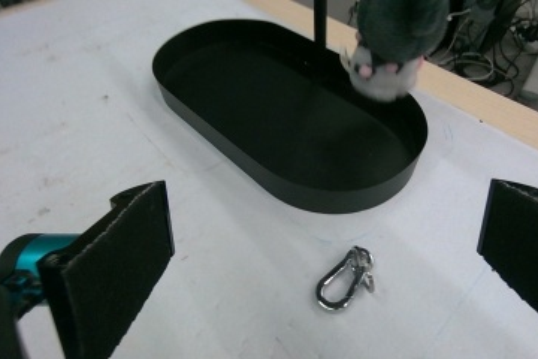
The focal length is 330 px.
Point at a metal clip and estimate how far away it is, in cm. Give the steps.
Pixel: (359, 258)
Edge pixels: (325, 307), (372, 259)
Apparent span = √((372 - 325)² + (307 - 259)²) = 67 px
Actual span ≈ 4.4 cm
Depth = focal length · actual span / apparent span = 330 · 4.4 / 67 = 21.7 cm
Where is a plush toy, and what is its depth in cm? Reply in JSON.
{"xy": [401, 24], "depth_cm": 19.6}
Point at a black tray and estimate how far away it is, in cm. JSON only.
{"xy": [326, 145], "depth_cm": 28.7}
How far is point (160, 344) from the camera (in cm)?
18.9
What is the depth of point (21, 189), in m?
0.27
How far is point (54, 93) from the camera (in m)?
0.35
